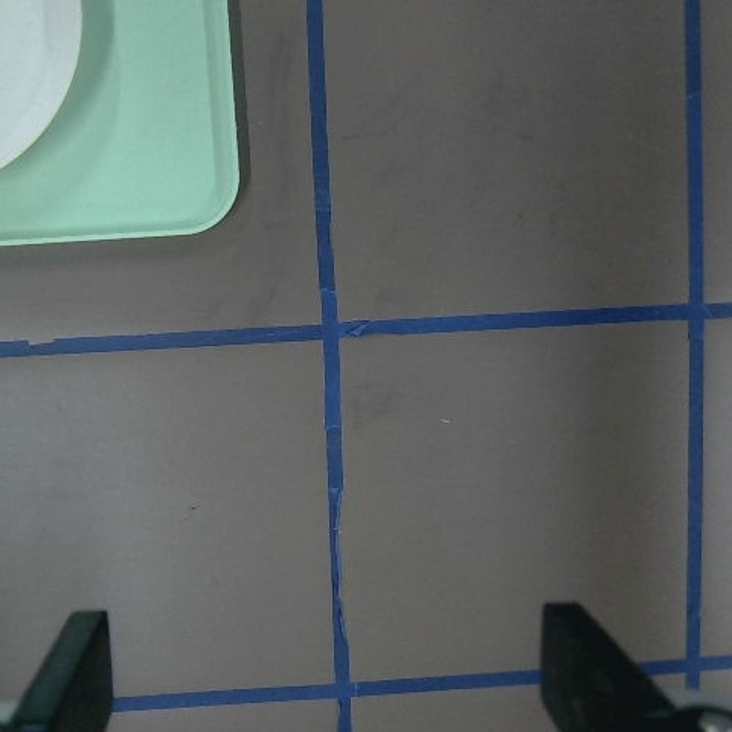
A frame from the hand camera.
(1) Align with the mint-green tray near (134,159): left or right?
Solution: left
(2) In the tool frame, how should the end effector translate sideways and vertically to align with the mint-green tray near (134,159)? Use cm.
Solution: 9.6 cm to the left / 15.7 cm up
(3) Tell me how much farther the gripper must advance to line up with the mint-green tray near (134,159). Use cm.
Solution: ~29.0 cm
